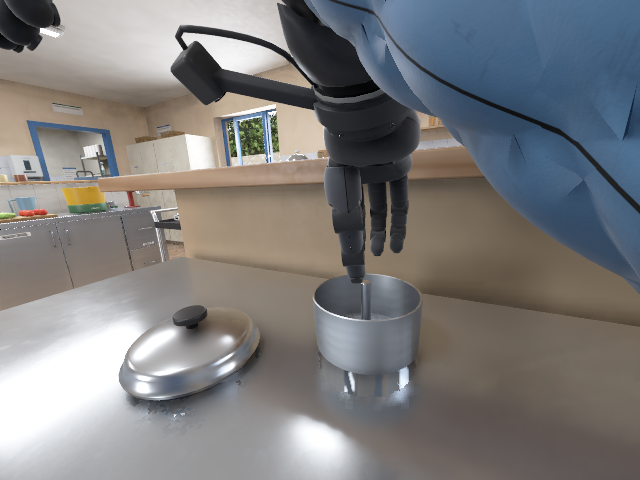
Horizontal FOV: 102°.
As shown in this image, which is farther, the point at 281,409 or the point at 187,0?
the point at 187,0

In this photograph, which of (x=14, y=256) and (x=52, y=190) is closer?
(x=14, y=256)

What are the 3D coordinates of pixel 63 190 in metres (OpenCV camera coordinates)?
(-2.290, -0.442, 2.320)

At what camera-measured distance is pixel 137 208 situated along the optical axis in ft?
8.70

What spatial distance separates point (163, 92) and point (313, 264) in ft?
16.78

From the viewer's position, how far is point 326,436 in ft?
0.81

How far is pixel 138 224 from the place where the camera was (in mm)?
2689

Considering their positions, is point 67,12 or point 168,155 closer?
point 67,12

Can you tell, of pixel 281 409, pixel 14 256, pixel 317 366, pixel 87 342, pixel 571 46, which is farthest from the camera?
pixel 14 256

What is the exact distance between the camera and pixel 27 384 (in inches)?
13.11

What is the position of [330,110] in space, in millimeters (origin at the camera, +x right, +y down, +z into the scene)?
(6, -72, 145)

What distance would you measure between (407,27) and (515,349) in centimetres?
43.6

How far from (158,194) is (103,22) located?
105.98 inches

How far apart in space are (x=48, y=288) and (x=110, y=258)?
0.48 meters

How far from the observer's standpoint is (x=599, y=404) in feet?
0.87

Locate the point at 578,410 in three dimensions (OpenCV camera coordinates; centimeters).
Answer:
(26.0, 17.1, 26.1)

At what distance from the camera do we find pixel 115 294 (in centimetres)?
60.2

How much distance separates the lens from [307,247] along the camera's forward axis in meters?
0.69

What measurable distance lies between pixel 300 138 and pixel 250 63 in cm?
112.4

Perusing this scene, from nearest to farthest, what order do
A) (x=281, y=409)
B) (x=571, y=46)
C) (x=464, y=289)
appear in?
(x=571, y=46)
(x=281, y=409)
(x=464, y=289)

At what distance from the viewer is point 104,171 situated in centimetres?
575.0

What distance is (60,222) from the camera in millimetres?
2162

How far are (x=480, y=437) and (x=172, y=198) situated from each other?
5124 mm
